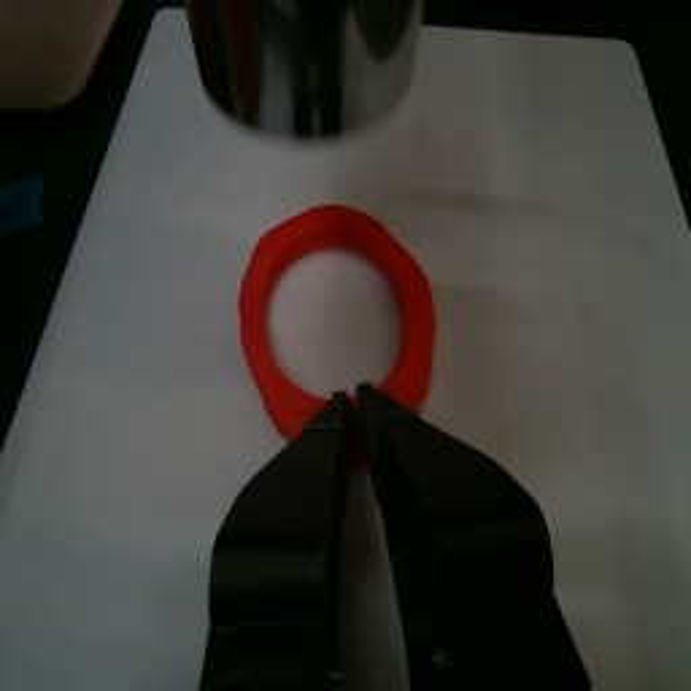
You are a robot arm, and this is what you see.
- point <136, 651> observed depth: 0.123 meters
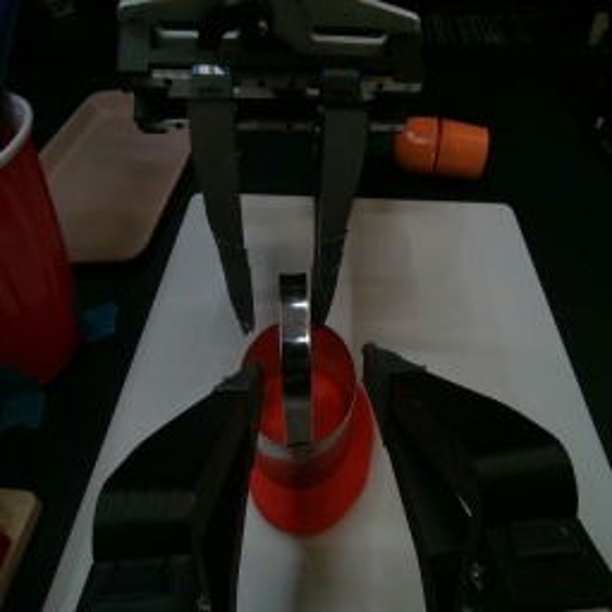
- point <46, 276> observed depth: 0.199 meters
